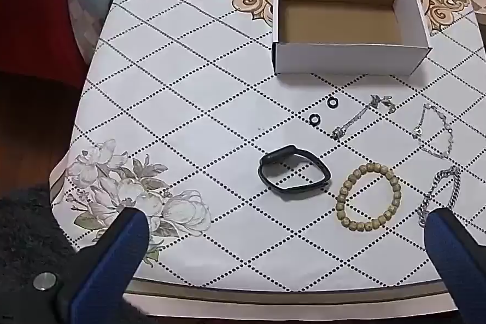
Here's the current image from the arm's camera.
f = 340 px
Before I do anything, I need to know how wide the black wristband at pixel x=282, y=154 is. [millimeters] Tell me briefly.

I'd say 70 mm.

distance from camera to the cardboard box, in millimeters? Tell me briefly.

Roughly 443 mm from the viewpoint.

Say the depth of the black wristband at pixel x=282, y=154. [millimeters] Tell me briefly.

Somewhere near 363 mm.

